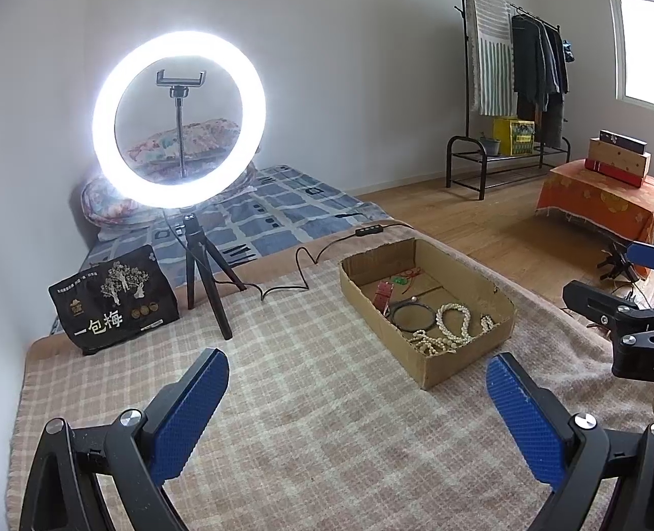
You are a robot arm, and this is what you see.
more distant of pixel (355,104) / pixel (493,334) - pixel (355,104)
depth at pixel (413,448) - 29 centimetres
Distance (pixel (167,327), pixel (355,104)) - 172 centimetres
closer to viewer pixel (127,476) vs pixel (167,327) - pixel (127,476)
